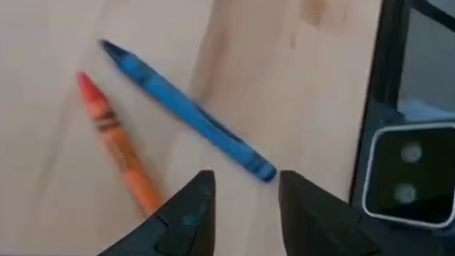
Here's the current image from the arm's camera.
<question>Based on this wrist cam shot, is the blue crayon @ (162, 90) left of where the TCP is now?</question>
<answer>Yes</answer>
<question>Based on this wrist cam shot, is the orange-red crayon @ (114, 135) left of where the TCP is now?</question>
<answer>Yes</answer>
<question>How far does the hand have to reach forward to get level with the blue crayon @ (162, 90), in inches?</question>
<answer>1.7 inches ahead.</answer>
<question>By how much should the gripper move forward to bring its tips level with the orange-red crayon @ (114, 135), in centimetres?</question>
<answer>3.0 centimetres more.</answer>
